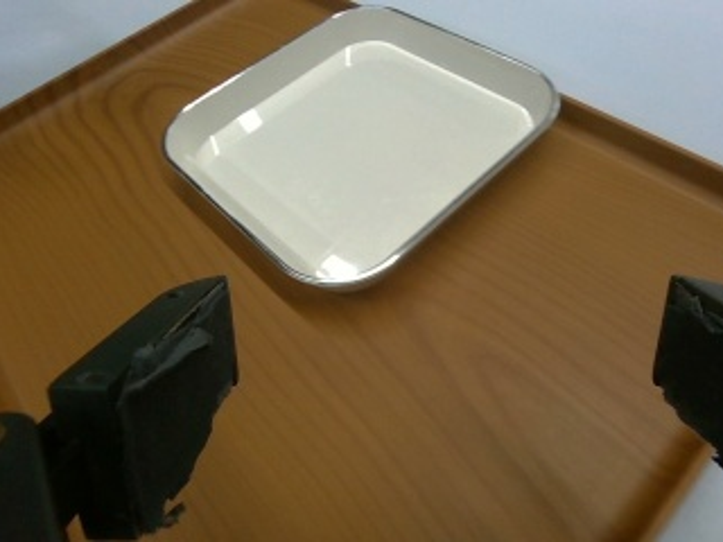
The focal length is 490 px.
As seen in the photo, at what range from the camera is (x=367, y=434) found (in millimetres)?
169

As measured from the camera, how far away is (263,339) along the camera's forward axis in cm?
19.8

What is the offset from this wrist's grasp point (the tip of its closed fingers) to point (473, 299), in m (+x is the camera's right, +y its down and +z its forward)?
(0.025, 0.005, 0.076)

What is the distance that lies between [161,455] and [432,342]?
12.3 cm

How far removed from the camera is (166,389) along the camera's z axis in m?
0.07

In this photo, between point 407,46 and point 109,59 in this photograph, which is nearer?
point 407,46

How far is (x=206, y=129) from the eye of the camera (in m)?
0.26

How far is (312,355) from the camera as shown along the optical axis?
0.19 metres

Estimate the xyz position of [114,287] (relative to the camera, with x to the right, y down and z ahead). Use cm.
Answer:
(-11.0, 0.8, 23.0)

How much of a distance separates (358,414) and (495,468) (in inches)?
1.96

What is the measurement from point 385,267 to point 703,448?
119 mm

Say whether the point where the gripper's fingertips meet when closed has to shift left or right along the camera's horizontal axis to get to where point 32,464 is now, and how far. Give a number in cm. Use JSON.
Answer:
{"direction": "left", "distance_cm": 5.4}

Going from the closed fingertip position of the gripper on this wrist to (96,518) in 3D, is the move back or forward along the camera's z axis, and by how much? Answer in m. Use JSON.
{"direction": "back", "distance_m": 0.045}

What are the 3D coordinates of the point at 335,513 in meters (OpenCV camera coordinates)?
(-0.008, 0.078, 0.158)

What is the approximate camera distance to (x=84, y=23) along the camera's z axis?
0.38 meters

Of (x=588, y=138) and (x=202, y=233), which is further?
(x=202, y=233)

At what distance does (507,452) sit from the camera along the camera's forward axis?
0.15 metres

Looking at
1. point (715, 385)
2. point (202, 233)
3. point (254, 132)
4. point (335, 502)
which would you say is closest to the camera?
point (715, 385)

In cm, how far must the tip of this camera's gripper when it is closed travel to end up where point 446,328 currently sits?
7.5

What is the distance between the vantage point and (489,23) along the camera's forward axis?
28.8 cm

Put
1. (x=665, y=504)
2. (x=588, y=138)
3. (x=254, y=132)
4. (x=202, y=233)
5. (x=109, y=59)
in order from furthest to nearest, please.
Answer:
(x=109, y=59)
(x=254, y=132)
(x=202, y=233)
(x=588, y=138)
(x=665, y=504)

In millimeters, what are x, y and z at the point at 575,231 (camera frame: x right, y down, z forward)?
(87, -16, 193)

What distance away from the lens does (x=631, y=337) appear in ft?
0.54

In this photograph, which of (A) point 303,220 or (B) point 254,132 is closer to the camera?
(A) point 303,220

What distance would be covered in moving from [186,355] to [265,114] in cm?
22.0

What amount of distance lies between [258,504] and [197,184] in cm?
13.7

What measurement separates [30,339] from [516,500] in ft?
0.69
